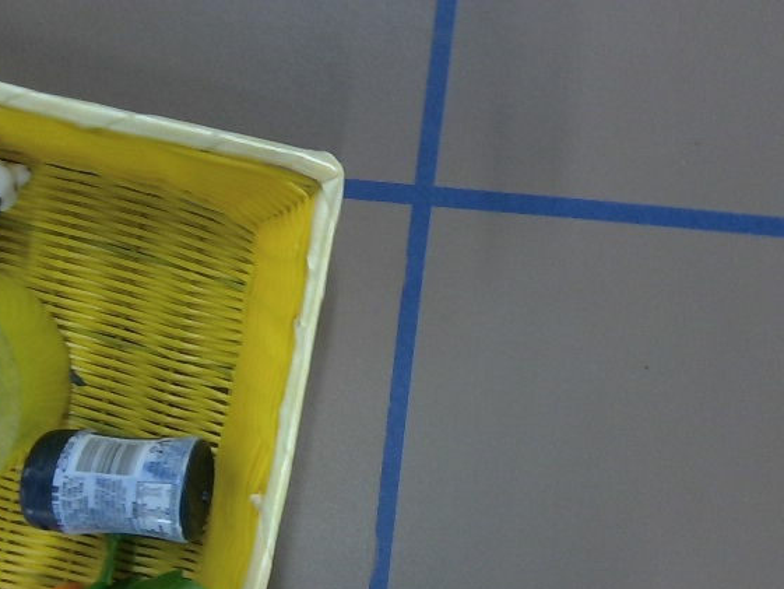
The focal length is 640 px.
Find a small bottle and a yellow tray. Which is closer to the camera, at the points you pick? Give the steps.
Small bottle: at (87, 481), depth ≈ 29.1 cm
Yellow tray: at (171, 241), depth ≈ 32.3 cm
Depths: 29.1 < 32.3
Closer: small bottle
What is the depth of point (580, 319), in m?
0.332
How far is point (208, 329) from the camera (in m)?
0.325
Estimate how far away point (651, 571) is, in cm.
34.4
